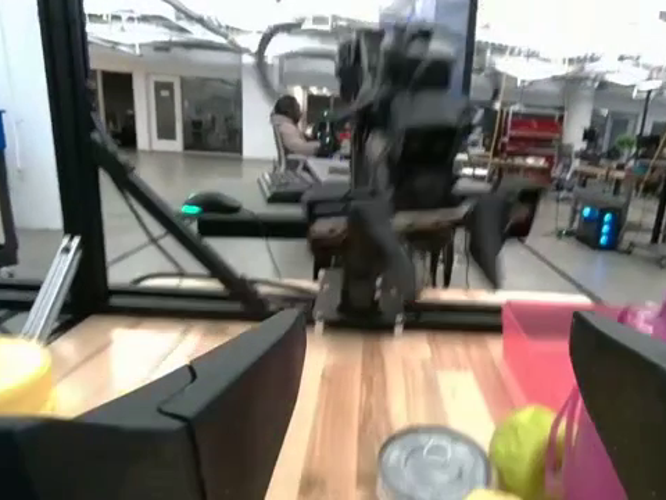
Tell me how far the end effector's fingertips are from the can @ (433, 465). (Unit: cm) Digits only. 26.6
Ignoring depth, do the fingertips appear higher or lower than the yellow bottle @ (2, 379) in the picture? higher
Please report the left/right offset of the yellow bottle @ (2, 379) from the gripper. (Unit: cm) left 14.0
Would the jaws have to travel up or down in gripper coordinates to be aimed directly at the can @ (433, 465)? down
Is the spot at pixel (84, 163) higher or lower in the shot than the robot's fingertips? higher
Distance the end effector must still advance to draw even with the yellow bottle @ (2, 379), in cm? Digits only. 2.6
